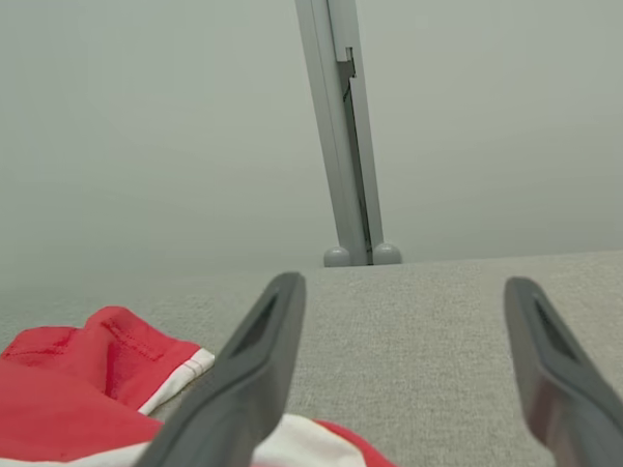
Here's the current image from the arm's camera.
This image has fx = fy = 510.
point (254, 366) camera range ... 8.3 centimeters
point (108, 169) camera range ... 72.9 centimeters
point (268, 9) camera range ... 59.4 centimeters
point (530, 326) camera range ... 8.3 centimeters
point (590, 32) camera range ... 51.2 centimeters
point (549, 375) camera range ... 7.4 centimeters
